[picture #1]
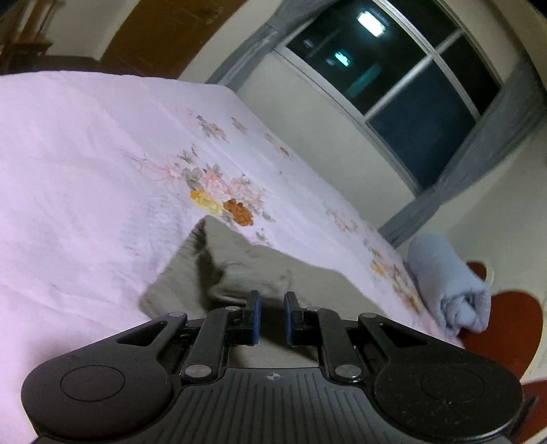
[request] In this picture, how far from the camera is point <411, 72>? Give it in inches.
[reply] 55.5 inches
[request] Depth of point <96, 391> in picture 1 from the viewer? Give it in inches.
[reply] 1.7 inches
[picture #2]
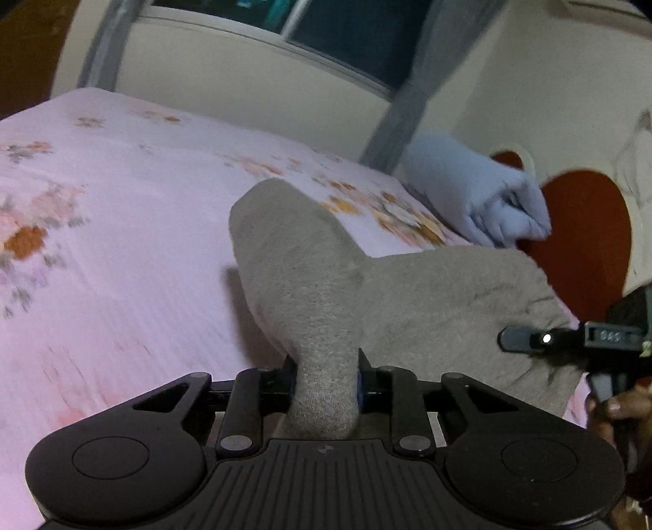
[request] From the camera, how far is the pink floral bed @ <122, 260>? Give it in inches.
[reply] 10.2 inches
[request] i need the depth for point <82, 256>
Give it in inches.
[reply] 9.3 inches
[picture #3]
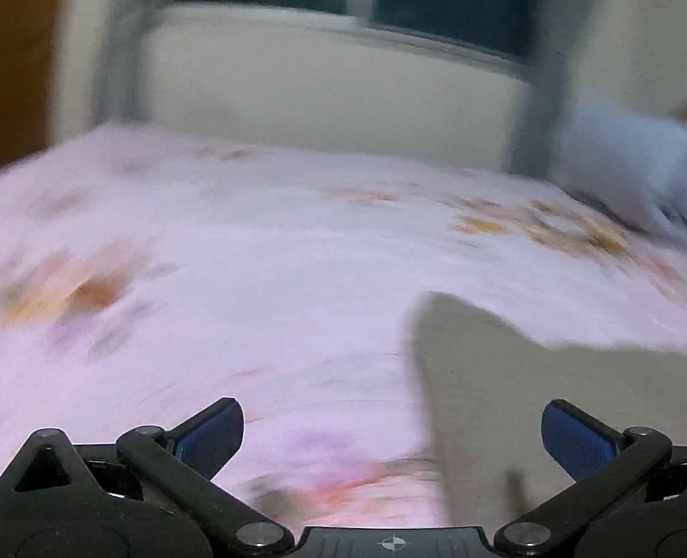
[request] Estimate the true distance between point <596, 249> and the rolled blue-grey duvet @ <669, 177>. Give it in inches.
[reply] 14.4 inches
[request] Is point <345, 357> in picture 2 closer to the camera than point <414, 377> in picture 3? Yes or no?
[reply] yes
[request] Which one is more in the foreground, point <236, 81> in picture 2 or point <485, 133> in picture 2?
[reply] point <236, 81> in picture 2
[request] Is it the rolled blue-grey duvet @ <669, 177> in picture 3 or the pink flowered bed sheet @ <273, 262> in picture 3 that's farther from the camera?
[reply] the rolled blue-grey duvet
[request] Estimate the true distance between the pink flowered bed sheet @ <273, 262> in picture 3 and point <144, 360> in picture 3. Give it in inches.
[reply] 8.6 inches
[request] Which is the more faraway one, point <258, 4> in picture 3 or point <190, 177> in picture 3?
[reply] point <258, 4> in picture 3
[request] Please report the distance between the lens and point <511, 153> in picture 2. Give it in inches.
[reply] 49.6 inches
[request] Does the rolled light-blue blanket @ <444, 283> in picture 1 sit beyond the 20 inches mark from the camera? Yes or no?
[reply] yes
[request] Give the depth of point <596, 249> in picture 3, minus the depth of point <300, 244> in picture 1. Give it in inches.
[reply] 10.3 inches
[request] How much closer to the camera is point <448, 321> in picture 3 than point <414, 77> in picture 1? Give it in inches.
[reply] 39.3 inches
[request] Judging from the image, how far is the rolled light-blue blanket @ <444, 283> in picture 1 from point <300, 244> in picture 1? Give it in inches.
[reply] 37.2 inches
